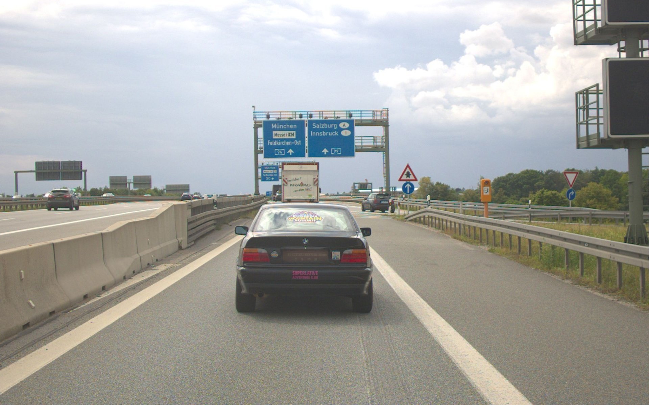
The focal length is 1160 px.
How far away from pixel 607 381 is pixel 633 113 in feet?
48.2

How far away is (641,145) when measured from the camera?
23542 millimetres

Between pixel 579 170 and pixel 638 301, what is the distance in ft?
186

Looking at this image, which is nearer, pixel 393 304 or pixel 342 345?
pixel 342 345

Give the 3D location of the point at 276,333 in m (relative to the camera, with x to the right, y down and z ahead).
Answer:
(-0.48, 1.41, 12.22)

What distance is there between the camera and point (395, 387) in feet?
29.6

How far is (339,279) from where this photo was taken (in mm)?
12646

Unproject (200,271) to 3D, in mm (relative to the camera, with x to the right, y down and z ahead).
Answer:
(-2224, 1329, 21220)

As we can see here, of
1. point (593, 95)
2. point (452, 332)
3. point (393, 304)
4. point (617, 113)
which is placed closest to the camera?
point (452, 332)

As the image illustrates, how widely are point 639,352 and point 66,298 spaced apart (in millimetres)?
6916

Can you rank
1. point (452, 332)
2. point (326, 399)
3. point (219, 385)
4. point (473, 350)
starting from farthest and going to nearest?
point (452, 332)
point (473, 350)
point (219, 385)
point (326, 399)

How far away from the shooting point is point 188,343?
37.5 feet

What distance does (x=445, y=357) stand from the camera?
10601mm

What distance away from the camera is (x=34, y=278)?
42.8 feet

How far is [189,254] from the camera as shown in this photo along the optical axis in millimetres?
26904

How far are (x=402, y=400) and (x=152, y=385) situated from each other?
6.53ft

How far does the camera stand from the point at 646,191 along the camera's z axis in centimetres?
2355

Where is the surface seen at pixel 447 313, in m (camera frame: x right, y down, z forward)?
(1.56, 1.42, 14.40)

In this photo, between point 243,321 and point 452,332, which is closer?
point 452,332

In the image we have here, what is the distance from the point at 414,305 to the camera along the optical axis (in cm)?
1529

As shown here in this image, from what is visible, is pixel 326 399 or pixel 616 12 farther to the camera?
pixel 616 12

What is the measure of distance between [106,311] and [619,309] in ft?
22.0

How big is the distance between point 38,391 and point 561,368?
4.41 metres
